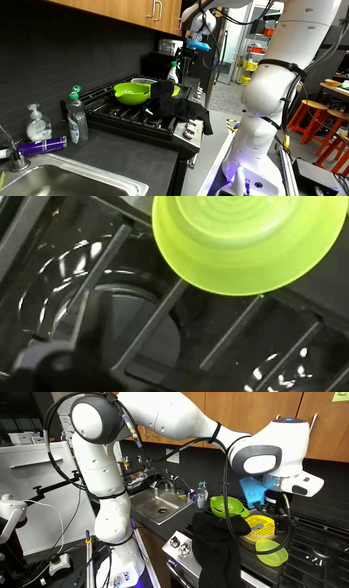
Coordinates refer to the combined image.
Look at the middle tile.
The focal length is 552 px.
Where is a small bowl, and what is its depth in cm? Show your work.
Pixel: (248, 204)
Edges: (153, 198), (346, 214)
Size in the image = sqrt((346 - 153)**2 + (214 - 198)**2) = 194 px
Real size ~ 11.8 cm
Distance = focal length * real size / size in the image = 552 * 11.8 / 194 = 33.6 cm
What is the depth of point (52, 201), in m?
0.378
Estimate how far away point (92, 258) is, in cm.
41.6
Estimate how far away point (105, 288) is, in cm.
43.2
